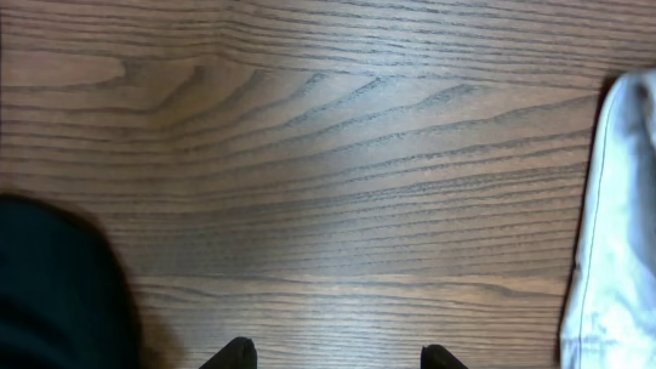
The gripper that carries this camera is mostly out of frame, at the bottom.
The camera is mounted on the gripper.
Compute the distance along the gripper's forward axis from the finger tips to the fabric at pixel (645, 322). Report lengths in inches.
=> around 5.8 in
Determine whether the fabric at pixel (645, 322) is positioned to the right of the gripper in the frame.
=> yes
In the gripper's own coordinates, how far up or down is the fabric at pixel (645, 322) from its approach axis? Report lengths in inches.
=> down: 4.6 in
